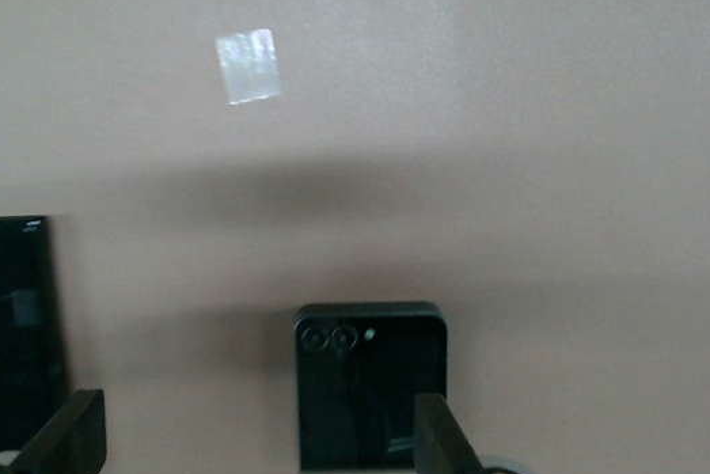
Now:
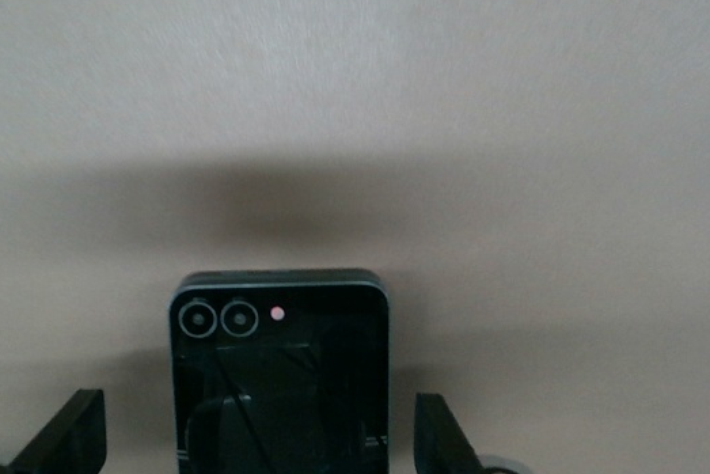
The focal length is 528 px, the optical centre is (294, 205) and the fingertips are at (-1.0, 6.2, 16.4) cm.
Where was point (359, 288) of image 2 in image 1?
[426, 318]
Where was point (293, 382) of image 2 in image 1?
[382, 378]
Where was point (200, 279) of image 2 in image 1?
[314, 309]
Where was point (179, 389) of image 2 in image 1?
[302, 384]
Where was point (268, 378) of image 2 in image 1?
[363, 377]
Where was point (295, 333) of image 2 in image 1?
[381, 346]
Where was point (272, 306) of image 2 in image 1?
[365, 329]
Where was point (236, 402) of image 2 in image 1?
[342, 393]
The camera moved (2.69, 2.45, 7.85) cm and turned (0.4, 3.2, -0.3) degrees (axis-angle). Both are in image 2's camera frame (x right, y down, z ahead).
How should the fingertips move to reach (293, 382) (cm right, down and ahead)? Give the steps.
Match in image 1: (382, 378)
Lens distortion: small
Without the rotation = (382, 378) rotated by (-0.4, -3.2, 0.3) degrees = (351, 381)
Shift in x = 351 - 293 = 58 px
Pixels from centre = 351 - 294 = 57 px
Depth = (focal length * move right - pixels from centre * move ahead) / shift = (528 * 2.69 - 57 * 7.85) / 58 = (1420.32 - 447.45) / 58 = 972.87 / 58 = 16.8 cm
Right of the camera = (x - centre x) * depth / focal length = (293 - 294) * 16.8 / 528 = 0.0 cm
Down from the camera = (y - centre y) * depth / focal length = (382 - 205) * 16.8 / 528 = 5.6 cm
From the fingertips = (right, down, depth) - fingertips = (0.0, 5.6, 16.8) - (-1.0, 6.2, 16.4) = (1.0, -0.6, 0.4) cm
Would the fingertips close on that exact spot? yes
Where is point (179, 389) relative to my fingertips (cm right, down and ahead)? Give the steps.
Match in image 1: (302, 384)
Lens distortion: small
Without the rotation = (302, 384) rotated by (-0.4, -3.2, 0.3) degrees = (272, 388)
Shift in x = 272 - 179 = 93 px
Pixels from centre = 272 - 294 = -22 px
Depth = (focal length * move right - pixels from centre * move ahead) / shift = (528 * 2.69 - (-22) * 7.85) / 93 = (1420.32 - (-172.7)) / 93 = 1593.02 / 93 = 17.1 cm
Right of the camera = (x - centre x) * depth / focal length = (179 - 294) * 17.1 / 528 = -3.7 cm
Down from the camera = (y - centre y) * depth / focal length = (389 - 205) * 17.1 / 528 = 6.0 cm
From the fingertips = (right, down, depth) - fingertips = (-3.7, 6.0, 17.1) - (-1.0, 6.2, 16.4) = (-2.7, -0.2, 0.7) cm
Would the fingertips close on that exact spot? maybe
